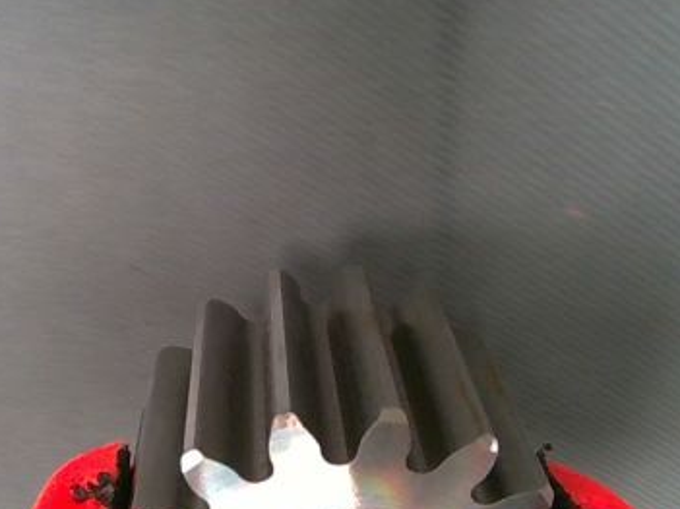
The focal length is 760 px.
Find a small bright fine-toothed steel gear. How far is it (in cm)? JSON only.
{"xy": [343, 496], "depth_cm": 7.6}
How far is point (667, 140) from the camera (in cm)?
10.2
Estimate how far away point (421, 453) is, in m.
0.078
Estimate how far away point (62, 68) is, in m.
0.099
